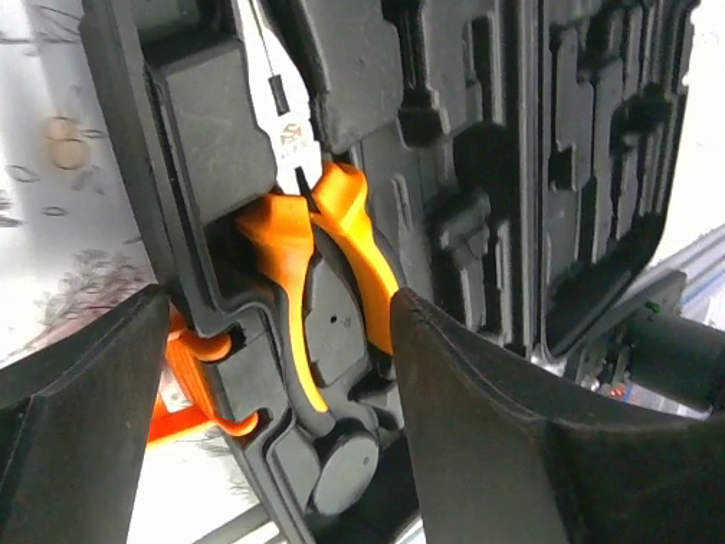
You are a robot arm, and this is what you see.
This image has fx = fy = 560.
can u tell if the case located at (486, 30) is left or right of gripper
Answer:
Right
Would the hand remain short of the pliers following a 2 inches forward move along its axis?
Answer:
No
Along the tool's pointing axis, how far past the tip is the case located at (486, 30) in inches? Round it.
Answer:
3 inches
